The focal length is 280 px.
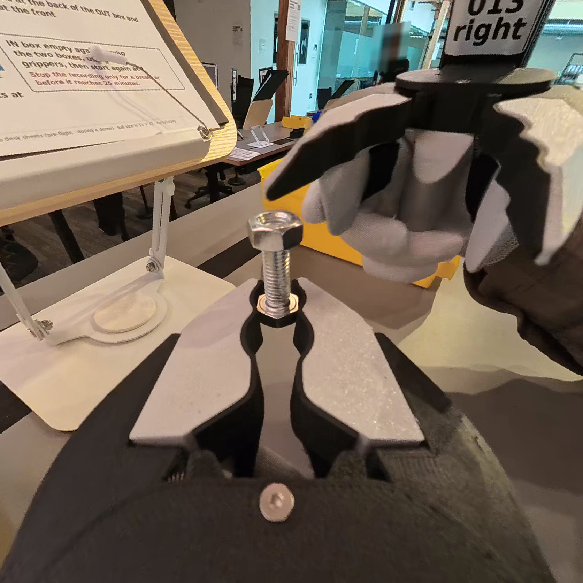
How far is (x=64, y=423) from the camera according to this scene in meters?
0.209

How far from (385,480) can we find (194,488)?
0.037m

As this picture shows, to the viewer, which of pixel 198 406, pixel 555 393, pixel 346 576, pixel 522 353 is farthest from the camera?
pixel 522 353

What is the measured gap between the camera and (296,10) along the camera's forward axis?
12.140 feet

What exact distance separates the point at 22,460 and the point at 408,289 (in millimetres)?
433

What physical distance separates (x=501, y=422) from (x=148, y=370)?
30.1 centimetres

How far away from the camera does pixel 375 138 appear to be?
13.9cm

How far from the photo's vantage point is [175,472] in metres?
0.057

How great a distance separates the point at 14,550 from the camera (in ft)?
0.139

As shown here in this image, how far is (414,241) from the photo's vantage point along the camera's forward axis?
0.551 feet

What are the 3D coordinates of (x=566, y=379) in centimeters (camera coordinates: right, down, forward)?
(28.3, 9.2, 30.1)

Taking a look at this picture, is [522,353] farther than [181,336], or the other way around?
[522,353]

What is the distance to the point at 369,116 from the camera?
0.432 feet

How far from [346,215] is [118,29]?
0.262m

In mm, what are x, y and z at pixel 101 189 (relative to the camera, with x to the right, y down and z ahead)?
(-136, -72, 198)

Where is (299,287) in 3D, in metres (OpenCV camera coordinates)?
(0.003, -0.001, 0.120)

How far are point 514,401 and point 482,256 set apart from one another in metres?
0.227

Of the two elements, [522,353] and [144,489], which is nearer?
[144,489]

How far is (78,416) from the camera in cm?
21.5

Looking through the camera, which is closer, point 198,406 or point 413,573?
point 413,573

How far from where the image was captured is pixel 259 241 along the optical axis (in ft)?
0.296

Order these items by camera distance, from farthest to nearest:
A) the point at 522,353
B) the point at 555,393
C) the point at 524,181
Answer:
the point at 522,353
the point at 555,393
the point at 524,181

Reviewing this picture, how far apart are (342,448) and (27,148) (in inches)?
9.25
